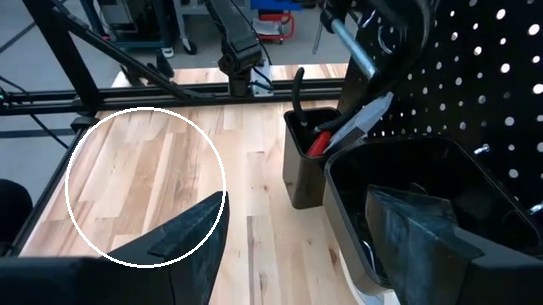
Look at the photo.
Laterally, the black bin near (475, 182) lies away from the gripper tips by 13.8 centimetres to the right.
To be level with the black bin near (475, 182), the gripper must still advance 8.3 centimetres.
